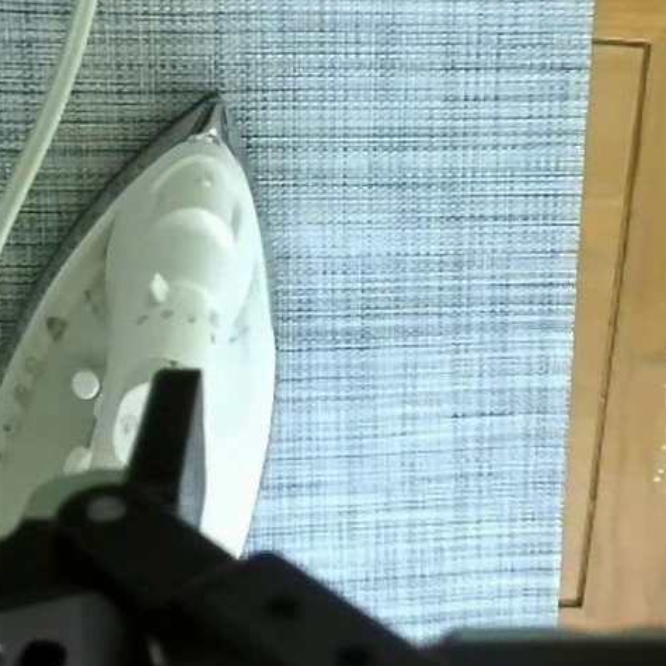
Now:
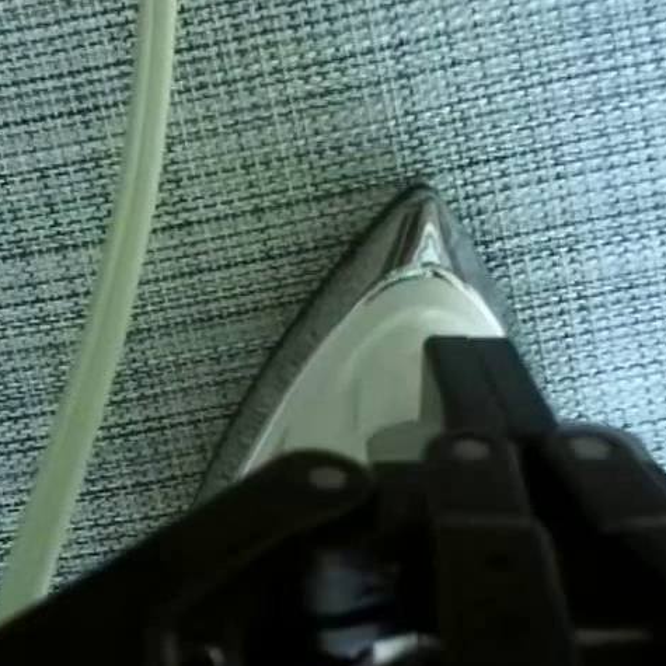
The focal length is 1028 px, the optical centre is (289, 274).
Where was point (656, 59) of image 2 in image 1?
[357, 53]
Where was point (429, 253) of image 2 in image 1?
[212, 131]
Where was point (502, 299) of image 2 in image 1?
[251, 171]
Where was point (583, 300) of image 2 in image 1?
[296, 180]
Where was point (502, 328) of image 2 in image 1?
[248, 187]
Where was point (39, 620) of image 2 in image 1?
on the gripper
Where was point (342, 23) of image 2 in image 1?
out of view
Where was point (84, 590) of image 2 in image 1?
on the gripper
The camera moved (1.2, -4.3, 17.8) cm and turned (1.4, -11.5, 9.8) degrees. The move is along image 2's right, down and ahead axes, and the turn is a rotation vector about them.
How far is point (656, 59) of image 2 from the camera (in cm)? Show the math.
In image 1: (357, 53)
Lens distortion: small
Without the rotation = (357, 53) rotated by (-1.4, 11.5, -9.8) degrees = (530, 46)
Parallax in x = 530 − 656 = -126 px
Pixels from centre = 530 − 289 = 241 px
Depth = (focal length × move right − pixels from centre × move ahead) ÷ parallax = (1028 × 1.2 − 241 × 17.8) ÷ (-126) = (1233.6 − 4289.8) ÷ (-126) = -3056.2 ÷ (-126) = 24.3 cm
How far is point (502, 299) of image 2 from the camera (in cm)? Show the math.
In image 1: (251, 171)
Lens distortion: small
Without the rotation = (251, 171) rotated by (-1.4, 11.5, -9.8) degrees = (443, 186)
Parallax in y = 186 − 299 = -113 px
Pixels from centre = 186 − 274 = -88 px
Depth = (focal length × move down − pixels from centre × move ahead) ÷ parallax = (1028 × (-4.3) − (-88) × 17.8) ÷ (-113) = (-4420.4 − (-1566.4)) ÷ (-113) = -2854 ÷ (-113) = 25.3 cm
